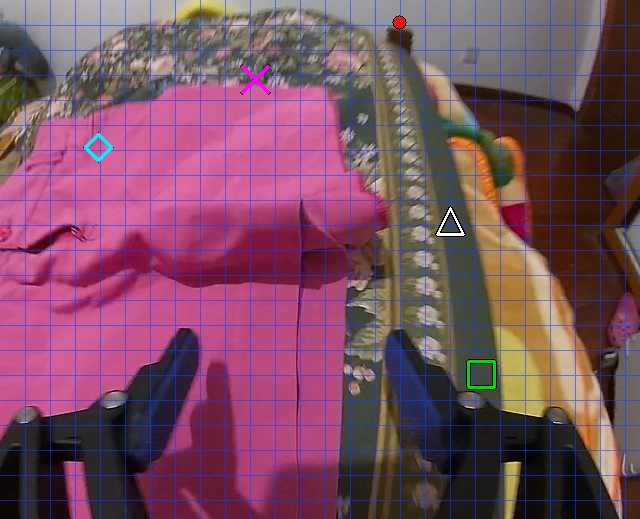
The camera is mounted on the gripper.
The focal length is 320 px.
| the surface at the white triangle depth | 8.1 inches |
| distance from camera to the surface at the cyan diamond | 9.3 inches |
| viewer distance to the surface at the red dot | 45.1 inches |
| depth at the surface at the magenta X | 11.5 inches |
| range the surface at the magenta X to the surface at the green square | 12.7 inches |
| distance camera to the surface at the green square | 5.7 inches |
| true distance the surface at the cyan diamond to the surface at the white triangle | 12.0 inches |
